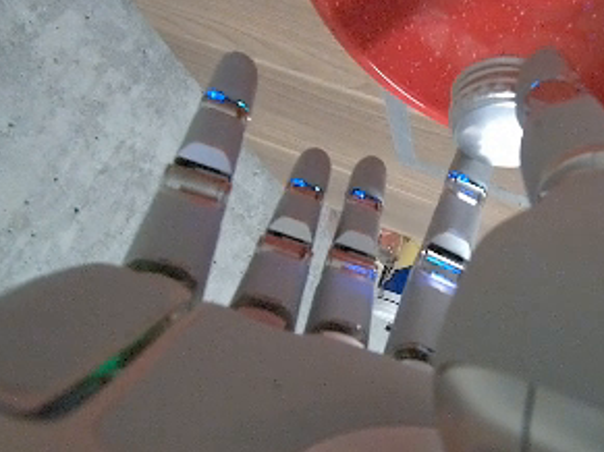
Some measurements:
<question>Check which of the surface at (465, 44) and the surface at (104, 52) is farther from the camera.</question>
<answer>The surface at (104, 52).</answer>
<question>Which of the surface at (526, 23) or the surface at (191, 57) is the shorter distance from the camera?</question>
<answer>The surface at (526, 23).</answer>
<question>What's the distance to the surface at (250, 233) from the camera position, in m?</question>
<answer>About 0.707m.</answer>
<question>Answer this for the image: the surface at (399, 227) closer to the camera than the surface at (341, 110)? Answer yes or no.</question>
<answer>No.</answer>
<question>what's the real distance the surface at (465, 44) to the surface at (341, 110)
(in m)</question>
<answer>About 0.193m.</answer>
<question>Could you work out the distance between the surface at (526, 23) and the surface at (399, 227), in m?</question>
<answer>About 0.449m.</answer>
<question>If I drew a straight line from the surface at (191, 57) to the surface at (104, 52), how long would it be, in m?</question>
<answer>About 0.066m.</answer>
